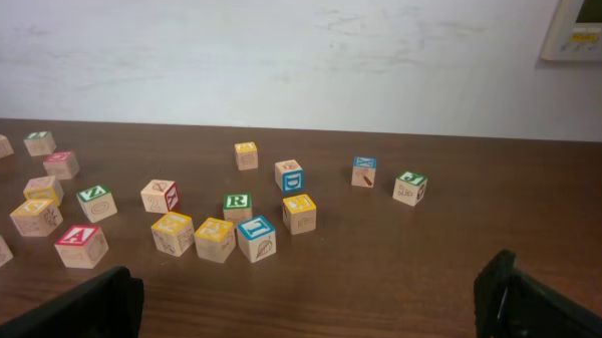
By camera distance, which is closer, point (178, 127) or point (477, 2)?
point (477, 2)

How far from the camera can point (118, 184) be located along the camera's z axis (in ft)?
1.517

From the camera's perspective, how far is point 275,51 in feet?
1.906

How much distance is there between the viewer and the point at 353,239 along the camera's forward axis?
372 mm

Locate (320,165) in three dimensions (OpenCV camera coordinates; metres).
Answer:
(0.031, -0.005, 0.522)

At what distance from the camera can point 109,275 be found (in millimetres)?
80

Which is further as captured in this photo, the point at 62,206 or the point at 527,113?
the point at 527,113

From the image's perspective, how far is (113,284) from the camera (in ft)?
0.259

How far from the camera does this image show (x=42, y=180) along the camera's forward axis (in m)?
0.409

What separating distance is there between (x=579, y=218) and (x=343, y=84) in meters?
0.396

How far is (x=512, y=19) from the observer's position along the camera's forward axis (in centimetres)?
53.2

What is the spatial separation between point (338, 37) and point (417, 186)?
299 mm

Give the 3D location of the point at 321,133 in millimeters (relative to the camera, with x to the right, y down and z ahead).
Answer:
(39, -68, 632)

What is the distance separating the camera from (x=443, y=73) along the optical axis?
58.2cm

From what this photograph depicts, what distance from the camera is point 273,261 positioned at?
1.107 feet

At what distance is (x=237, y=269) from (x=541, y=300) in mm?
289

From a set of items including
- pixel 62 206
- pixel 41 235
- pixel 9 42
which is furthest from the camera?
pixel 9 42

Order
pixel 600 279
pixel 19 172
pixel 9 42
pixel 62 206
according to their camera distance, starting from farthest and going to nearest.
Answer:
1. pixel 9 42
2. pixel 19 172
3. pixel 62 206
4. pixel 600 279

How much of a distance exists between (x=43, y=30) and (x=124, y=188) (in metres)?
0.388

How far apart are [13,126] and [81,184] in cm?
34.5

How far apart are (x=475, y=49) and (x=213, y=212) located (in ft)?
1.660

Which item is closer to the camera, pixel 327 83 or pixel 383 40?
pixel 383 40

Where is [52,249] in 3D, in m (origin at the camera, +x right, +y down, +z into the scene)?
(-0.269, 0.087, 0.343)
